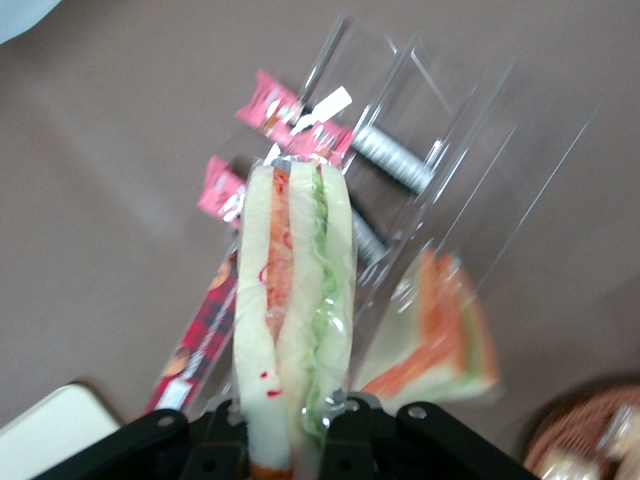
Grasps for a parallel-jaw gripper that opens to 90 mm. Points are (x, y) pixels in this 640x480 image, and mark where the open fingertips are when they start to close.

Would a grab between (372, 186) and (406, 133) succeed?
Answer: Yes

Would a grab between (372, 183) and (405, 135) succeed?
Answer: Yes

